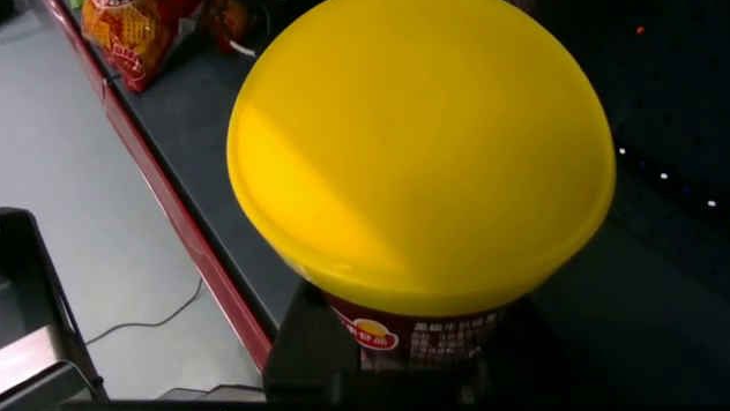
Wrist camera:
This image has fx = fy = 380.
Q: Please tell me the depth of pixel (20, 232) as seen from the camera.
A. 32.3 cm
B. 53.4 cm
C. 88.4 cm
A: B
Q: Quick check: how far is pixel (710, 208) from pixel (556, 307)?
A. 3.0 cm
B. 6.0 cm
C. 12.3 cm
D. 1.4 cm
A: C
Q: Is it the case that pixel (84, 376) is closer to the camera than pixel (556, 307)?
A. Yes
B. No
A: B
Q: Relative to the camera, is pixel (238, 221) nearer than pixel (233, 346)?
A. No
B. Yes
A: B
